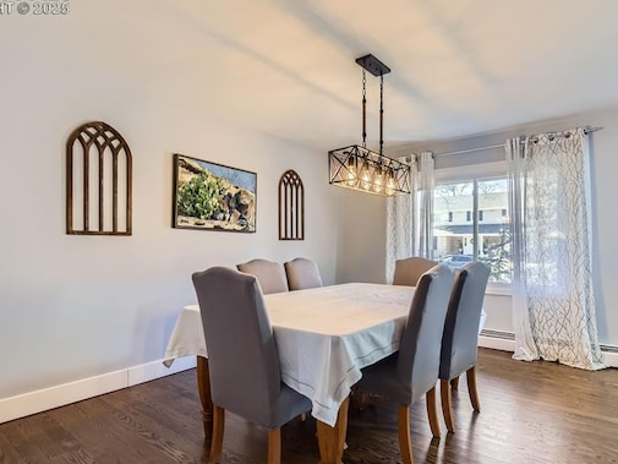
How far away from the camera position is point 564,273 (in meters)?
3.58

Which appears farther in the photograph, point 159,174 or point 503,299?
point 503,299

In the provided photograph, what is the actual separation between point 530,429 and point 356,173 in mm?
1888

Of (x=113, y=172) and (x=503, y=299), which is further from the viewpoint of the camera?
(x=503, y=299)

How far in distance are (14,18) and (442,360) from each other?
3.14 m

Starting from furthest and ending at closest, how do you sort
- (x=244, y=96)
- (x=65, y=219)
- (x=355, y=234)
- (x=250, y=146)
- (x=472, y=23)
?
(x=355, y=234), (x=250, y=146), (x=244, y=96), (x=65, y=219), (x=472, y=23)

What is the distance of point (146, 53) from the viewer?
8.08 ft

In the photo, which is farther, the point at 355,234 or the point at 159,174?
the point at 355,234

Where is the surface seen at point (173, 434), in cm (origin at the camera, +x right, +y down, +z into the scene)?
(-79, 118, 221)

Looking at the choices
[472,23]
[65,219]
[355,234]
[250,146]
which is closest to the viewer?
[472,23]

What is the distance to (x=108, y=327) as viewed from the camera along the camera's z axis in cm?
289

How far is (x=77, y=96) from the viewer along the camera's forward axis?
8.97ft

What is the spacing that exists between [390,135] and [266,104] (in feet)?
5.32

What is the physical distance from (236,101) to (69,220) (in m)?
1.60

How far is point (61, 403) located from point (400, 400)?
7.51 ft

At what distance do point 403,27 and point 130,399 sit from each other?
119 inches

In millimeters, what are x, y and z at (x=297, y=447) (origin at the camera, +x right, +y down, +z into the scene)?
(-61, 1191, 2092)

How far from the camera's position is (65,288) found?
2653 mm

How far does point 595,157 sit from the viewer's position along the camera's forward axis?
11.7 ft

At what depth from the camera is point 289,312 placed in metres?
2.11

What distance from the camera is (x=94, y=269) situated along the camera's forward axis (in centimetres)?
281

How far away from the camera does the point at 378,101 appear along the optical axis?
324 cm

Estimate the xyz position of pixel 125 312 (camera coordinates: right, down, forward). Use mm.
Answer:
(-1449, 637, 2994)
